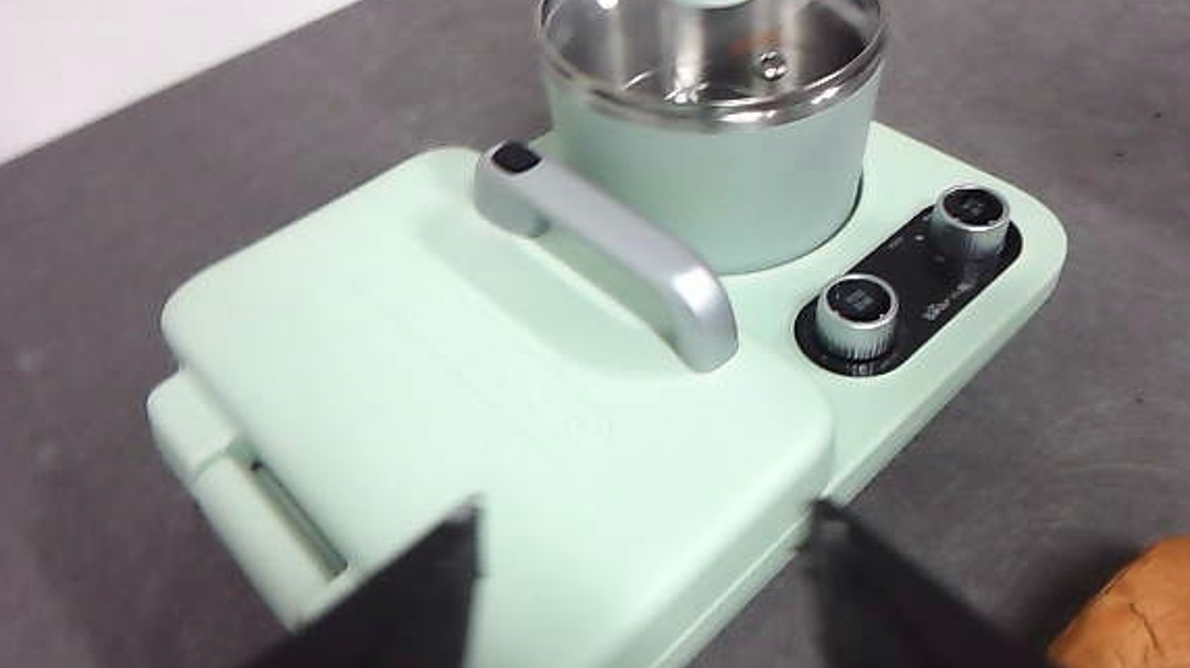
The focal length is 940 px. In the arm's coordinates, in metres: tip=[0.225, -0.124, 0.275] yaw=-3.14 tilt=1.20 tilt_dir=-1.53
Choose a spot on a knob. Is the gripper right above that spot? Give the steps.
Knob: pixel (858, 304)
Where the gripper would land: below the picture
Error right in the picture: about 0.069 m
Error up in the picture: about 0.219 m
Picture right, in the arm's axes = (cos(yaw), sin(yaw)) = (cos(-3.14), sin(-3.14)) = (-1.000, -0.002)
Picture up, in the arm's axes = (-sin(yaw), cos(yaw)) = (0.002, -1.000)
Move = error right * picture right + error up * picture up = 0.069 * (-1.000, -0.002) + 0.219 * (0.002, -1.000) = (-0.069, -0.219) m
New position = tip + move = (0.225, -0.124) + (-0.069, -0.219) = (0.156, -0.343) m
Distance to move = sqrt((-0.069)^2 + (-0.219)^2) = 0.230 m
Lined up (within 0.02 m)? 0.230 >= 0.02, so no
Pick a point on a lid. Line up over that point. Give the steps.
Lid: pixel (708, 23)
Where the gripper would land: below the picture
Error right in the picture: about 0.019 m
Error up in the picture: about 0.323 m
Picture right, in the arm's axes = (cos(yaw), sin(yaw)) = (cos(-3.14), sin(-3.14)) = (-1.000, -0.002)
Picture up, in the arm's axes = (-sin(yaw), cos(yaw)) = (0.002, -1.000)
Move = error right * picture right + error up * picture up = 0.019 * (-1.000, -0.002) + 0.323 * (0.002, -1.000) = (-0.018, -0.323) m
New position = tip + move = (0.225, -0.124) + (-0.018, -0.323) = (0.207, -0.447) m
Distance to move = sqrt((-0.018)^2 + (-0.323)^2) = 0.324 m
Lined up to begin with (within 0.02 m)? 0.324 >= 0.02, so no
